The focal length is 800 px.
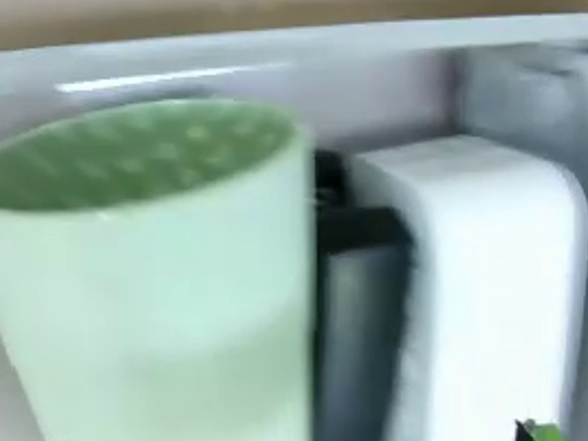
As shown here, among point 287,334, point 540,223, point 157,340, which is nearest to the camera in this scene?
point 157,340

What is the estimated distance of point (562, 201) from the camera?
22.1 cm

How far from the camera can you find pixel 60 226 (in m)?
0.162

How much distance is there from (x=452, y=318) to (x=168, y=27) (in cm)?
12.0

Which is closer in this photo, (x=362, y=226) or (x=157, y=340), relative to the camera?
(x=157, y=340)

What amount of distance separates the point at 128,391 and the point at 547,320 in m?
0.124

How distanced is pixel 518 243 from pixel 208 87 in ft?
0.345

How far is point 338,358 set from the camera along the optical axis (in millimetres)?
226

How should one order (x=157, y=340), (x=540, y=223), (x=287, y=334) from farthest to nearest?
(x=540, y=223)
(x=287, y=334)
(x=157, y=340)

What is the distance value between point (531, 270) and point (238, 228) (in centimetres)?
9.4

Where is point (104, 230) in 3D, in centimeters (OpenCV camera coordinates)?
(-3.9, 0.2, 16.3)

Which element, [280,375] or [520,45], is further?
[520,45]

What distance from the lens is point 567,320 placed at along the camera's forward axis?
0.763ft

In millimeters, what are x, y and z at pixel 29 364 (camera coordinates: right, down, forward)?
(-64, 35, 186)

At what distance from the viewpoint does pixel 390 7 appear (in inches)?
10.28

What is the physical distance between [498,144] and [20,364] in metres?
0.160

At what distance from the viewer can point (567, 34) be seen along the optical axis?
0.207 metres

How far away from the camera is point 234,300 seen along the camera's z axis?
0.181m

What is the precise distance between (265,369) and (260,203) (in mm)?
44

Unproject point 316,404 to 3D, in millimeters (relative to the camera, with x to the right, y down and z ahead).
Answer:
(7, 54, 231)

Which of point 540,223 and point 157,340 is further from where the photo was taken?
point 540,223

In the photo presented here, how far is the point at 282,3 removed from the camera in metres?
0.247

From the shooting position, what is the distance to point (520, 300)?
8.78 inches
